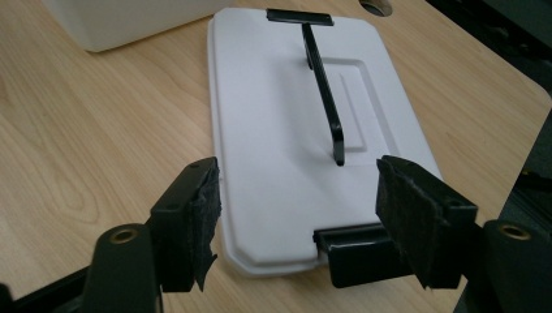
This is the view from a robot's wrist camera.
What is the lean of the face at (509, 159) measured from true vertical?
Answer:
About 90°
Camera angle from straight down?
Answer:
About 30°
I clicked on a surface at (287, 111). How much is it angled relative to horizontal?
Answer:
About 1°
